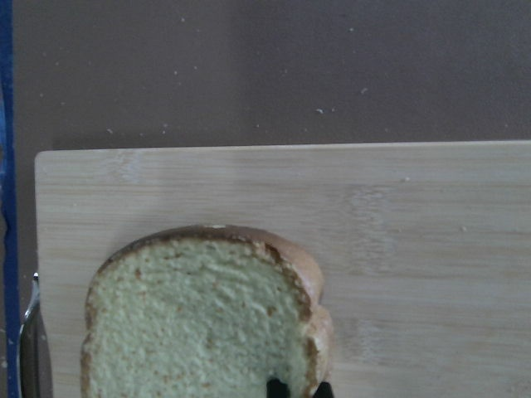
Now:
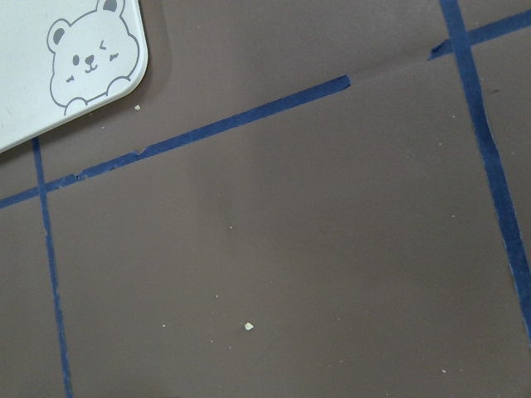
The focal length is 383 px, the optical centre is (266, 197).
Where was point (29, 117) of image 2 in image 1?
out of view
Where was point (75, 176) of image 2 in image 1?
out of view
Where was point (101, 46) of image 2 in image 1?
out of view
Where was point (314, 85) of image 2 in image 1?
out of view
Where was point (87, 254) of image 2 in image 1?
out of view
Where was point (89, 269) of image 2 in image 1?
out of view
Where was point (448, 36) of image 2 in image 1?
out of view
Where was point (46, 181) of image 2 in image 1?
out of view
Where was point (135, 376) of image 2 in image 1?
out of view
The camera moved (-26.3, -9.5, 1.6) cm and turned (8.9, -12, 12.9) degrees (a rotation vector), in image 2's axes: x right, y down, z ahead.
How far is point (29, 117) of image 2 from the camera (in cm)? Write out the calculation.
Match in image 1: out of view, so can't triangulate
Depth by eye ≈ 40.1 cm
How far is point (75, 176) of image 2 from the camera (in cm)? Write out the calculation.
Match in image 1: out of view, so can't triangulate
Depth by eye ≈ 37.7 cm
